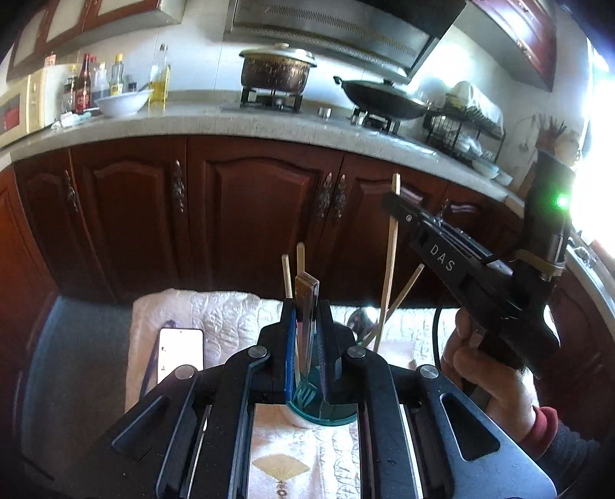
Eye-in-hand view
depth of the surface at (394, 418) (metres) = 0.05
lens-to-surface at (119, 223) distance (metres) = 0.55
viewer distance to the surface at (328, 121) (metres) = 0.57
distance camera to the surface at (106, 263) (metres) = 0.63
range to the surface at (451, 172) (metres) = 0.62
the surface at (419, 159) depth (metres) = 0.58
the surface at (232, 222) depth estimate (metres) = 0.64
